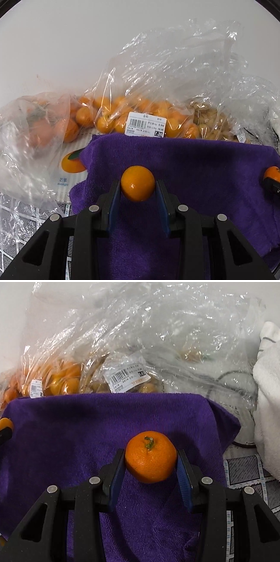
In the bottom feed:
Before I do anything, I need to know how wide the mandarin seen at column 150, row 455 is.
1) 0.8 inches
2) 2.9 inches
3) 1.5 inches
4) 0.4 inches
3
Depth-wise, the purple towel seen at column 77, row 434 or the mandarin seen at column 150, row 455: which comes first?
1) the purple towel
2) the mandarin
2
